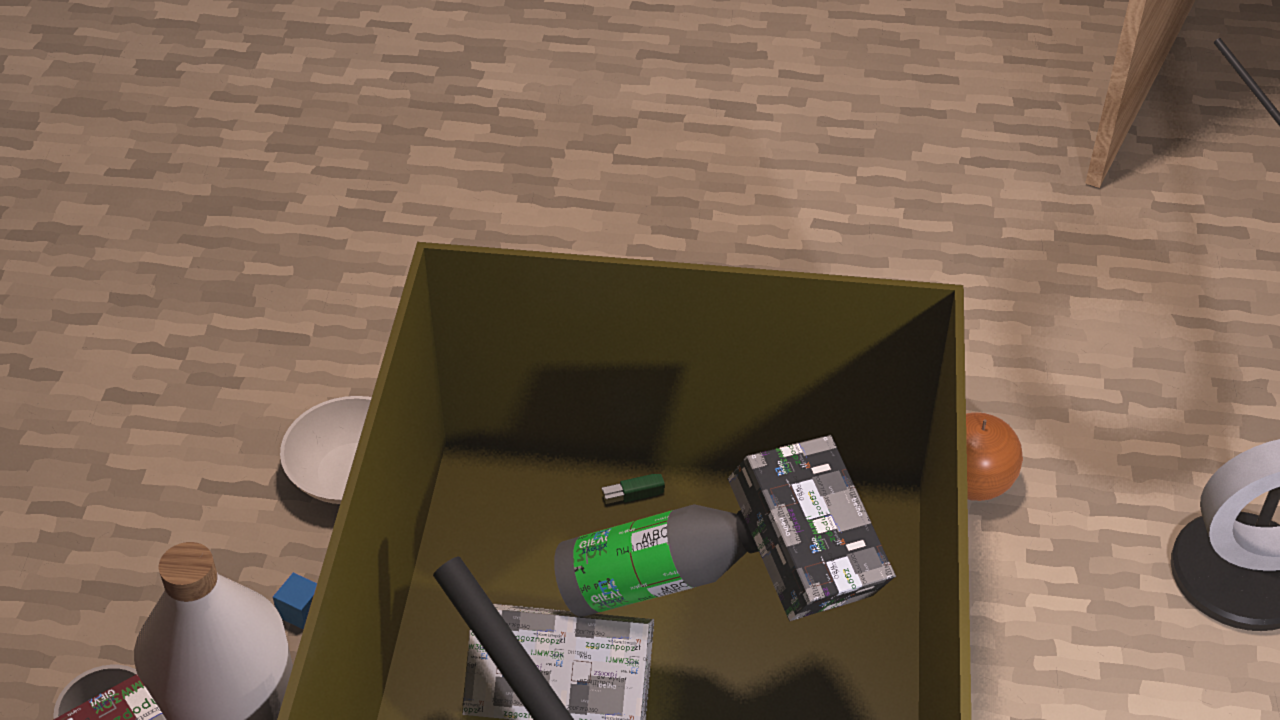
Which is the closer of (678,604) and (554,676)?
(554,676)

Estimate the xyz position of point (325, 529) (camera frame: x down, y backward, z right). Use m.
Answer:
(0.134, -1.414, -0.248)

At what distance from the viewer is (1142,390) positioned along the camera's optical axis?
1.521 metres

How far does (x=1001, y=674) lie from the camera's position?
1.323 metres

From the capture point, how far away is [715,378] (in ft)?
4.537

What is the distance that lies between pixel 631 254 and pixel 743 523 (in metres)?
0.497

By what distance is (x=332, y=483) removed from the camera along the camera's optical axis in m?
1.442

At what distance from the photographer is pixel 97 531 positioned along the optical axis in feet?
4.633

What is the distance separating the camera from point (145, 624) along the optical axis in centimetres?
105.0

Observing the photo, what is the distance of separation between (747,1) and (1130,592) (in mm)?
817

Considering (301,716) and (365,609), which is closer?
(301,716)

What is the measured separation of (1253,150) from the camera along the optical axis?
68.54 inches

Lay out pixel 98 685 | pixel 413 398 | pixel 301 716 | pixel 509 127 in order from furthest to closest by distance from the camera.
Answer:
pixel 509 127, pixel 413 398, pixel 98 685, pixel 301 716

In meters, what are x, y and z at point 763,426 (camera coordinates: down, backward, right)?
(0.053, -1.416, 0.098)

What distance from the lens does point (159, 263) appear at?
1.625 meters

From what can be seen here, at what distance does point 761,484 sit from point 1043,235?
61.0 cm

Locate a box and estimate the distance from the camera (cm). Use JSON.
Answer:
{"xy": [810, 527], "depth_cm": 115.4}

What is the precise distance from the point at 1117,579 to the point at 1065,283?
0.330 m

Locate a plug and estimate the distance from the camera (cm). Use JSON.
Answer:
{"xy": [634, 489], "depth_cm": 142.2}
